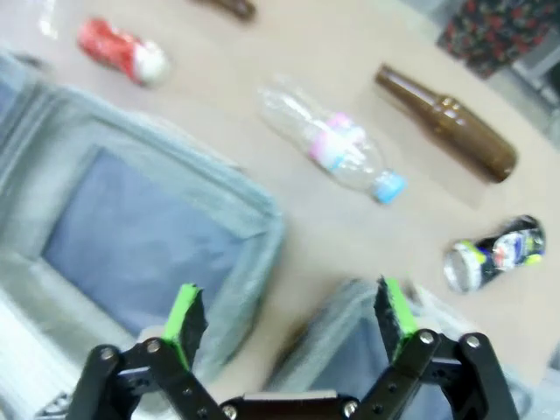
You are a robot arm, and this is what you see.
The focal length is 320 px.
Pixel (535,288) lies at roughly 32.4 cm from the camera.
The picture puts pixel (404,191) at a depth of 34.0 cm.
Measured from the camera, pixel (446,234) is 33.4 cm away.
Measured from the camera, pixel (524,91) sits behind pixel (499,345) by 94.7 cm.
